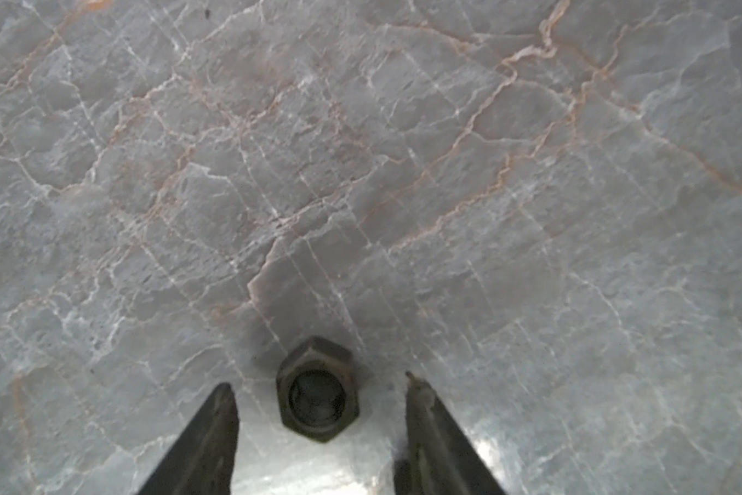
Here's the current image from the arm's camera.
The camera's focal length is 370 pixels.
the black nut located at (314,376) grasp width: 2 cm
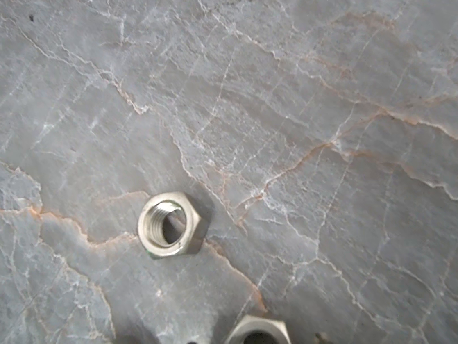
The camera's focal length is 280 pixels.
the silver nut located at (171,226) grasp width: 3 cm
